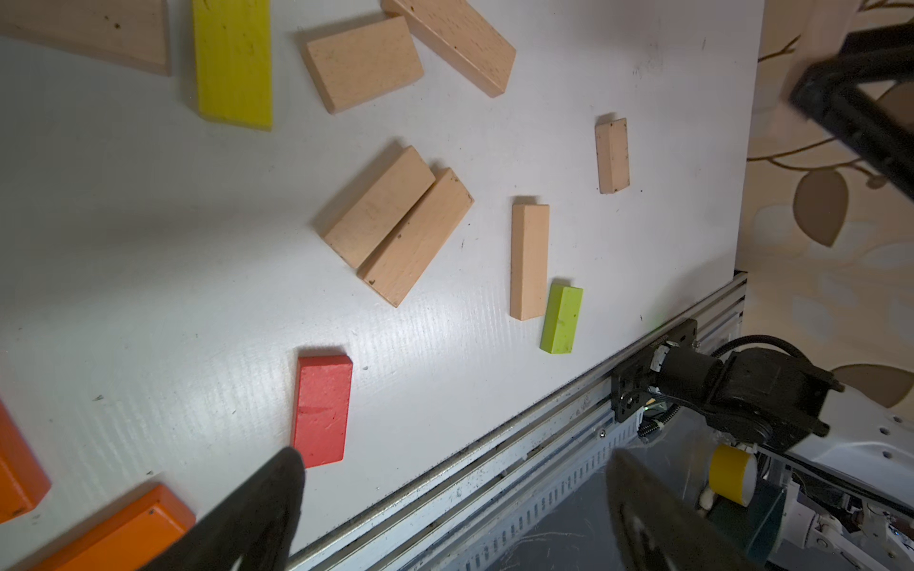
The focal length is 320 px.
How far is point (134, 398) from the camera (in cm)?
15.1
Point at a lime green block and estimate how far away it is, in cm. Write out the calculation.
Position in the image: (563, 308)
Edge pixels: (554, 353), (567, 286)
Span in the image = sqrt((567 - 554)^2 + (353 - 286)^2) = 68 px
Physical span ≈ 5.9 cm
Depth = focal length * physical span / span in the image = 320 * 5.9 / 68 = 27.8 cm
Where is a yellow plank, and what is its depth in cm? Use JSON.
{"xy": [233, 38], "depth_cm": 14.0}
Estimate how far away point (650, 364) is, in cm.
40.0
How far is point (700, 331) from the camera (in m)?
0.494
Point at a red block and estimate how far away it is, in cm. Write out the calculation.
Position in the image: (325, 373)
Edge pixels: (317, 466), (326, 356)
Span in the image = sqrt((326 - 317)^2 + (466 - 356)^2) = 110 px
Physical span ≈ 6.2 cm
Depth = focal length * physical span / span in the image = 320 * 6.2 / 110 = 18.0 cm
